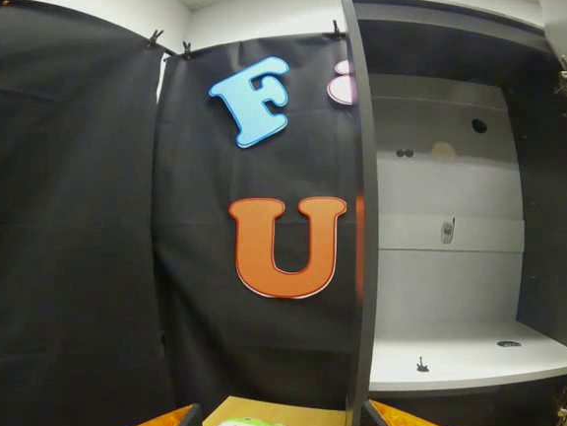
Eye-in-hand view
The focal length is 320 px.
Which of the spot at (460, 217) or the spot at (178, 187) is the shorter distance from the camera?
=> The spot at (460, 217)
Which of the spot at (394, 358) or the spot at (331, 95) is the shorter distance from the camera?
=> The spot at (394, 358)
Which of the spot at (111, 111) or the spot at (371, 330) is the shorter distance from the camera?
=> The spot at (371, 330)
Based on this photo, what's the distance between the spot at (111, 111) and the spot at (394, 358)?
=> 921 mm
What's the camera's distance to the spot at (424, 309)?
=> 528 mm
